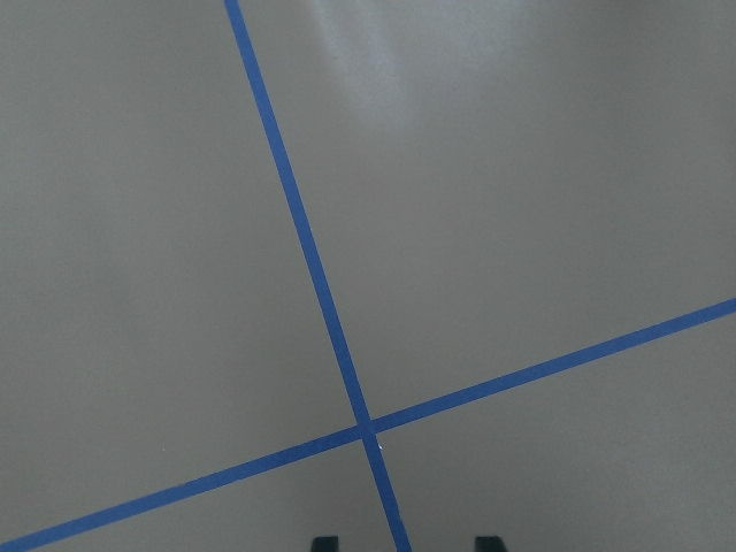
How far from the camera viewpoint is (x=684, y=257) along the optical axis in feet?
1.320

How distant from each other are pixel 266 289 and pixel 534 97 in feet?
0.818

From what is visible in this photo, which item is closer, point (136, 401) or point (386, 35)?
point (136, 401)

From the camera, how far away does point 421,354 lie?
38.8 centimetres

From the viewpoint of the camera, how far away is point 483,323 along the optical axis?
39.2 centimetres

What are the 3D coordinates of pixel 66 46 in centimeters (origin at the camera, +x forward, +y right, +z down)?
(39.5, -22.4, -17.2)

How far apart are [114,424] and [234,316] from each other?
0.112 m

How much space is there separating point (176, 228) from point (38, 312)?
0.113 m

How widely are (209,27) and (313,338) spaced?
0.247 meters

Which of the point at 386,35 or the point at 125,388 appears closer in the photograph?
the point at 125,388

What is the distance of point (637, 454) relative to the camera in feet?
1.275

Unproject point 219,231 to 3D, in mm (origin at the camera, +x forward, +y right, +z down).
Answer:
(389, -109, -34)

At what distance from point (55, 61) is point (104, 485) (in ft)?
1.018

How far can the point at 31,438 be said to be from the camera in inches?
14.65

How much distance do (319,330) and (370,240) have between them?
0.249ft

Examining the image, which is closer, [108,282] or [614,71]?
[108,282]

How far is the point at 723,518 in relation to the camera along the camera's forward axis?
0.387m

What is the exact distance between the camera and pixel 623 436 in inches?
15.33

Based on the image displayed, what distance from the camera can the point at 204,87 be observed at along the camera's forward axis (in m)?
0.397

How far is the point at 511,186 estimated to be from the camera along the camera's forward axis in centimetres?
40.1

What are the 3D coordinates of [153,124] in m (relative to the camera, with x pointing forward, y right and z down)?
(0.394, -0.158, -0.113)
